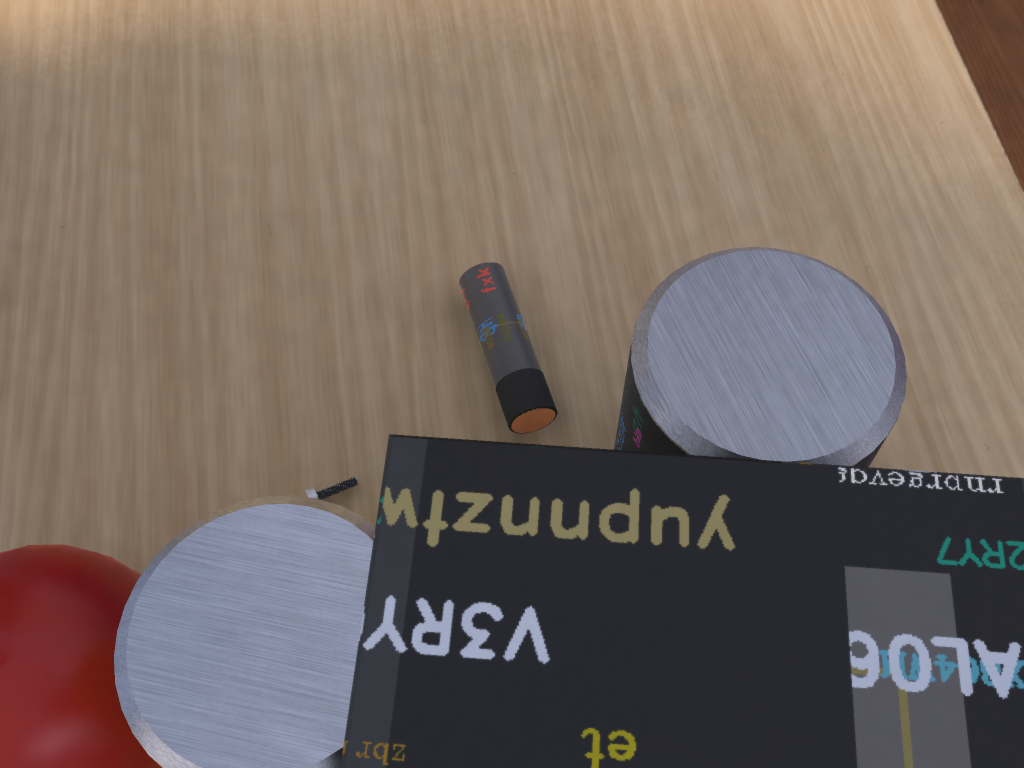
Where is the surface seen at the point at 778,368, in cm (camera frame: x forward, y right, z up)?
(31.2, 7.1, 0.4)

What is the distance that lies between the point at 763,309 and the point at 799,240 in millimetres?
158

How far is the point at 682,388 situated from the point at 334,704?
11.9 centimetres

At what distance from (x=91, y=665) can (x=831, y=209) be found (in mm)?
325

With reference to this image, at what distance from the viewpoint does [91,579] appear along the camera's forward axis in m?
0.330

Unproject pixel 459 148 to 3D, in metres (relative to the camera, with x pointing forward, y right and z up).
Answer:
(0.492, -0.022, 0.098)

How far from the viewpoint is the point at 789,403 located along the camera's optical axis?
307mm

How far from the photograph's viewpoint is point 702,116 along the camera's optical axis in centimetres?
50.0

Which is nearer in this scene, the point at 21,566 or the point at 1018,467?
the point at 21,566

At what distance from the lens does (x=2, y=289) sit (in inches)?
18.04

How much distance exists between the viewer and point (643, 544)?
17.9 centimetres

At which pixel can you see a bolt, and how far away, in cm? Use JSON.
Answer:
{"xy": [332, 490], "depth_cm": 41.0}

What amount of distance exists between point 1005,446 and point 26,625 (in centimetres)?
32.8

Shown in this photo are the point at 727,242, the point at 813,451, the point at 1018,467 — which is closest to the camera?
the point at 813,451

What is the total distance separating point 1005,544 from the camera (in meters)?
0.178

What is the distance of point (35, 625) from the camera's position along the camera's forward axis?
31.3 centimetres

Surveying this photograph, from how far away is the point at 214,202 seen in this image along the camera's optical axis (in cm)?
47.9

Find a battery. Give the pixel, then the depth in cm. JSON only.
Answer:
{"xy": [507, 348], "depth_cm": 42.3}
